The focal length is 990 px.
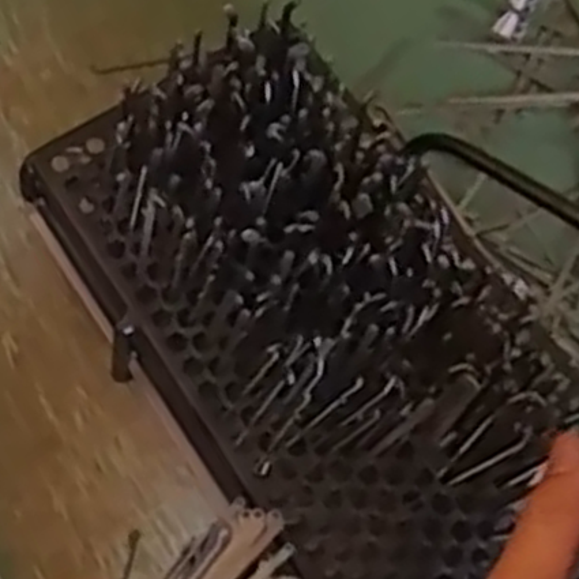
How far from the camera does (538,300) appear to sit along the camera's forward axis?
52.7 centimetres

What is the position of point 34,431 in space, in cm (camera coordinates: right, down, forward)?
(-11.9, 6.6, 45.6)

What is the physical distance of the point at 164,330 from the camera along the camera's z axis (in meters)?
0.40

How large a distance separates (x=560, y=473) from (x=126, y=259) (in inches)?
7.22

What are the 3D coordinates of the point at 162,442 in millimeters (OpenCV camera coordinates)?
(-60, 71, 467)

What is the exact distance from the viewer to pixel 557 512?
31.5cm

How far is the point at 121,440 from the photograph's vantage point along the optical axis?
46.4 cm

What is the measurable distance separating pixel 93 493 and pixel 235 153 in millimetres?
173

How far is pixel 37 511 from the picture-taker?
0.44m

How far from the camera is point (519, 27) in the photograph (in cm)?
59.7

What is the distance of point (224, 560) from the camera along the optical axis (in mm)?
363

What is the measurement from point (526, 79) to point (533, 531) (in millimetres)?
337

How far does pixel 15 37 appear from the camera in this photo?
0.53m

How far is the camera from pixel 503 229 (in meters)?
0.54

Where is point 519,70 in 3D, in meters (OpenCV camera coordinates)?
(0.129, -0.126, 0.586)
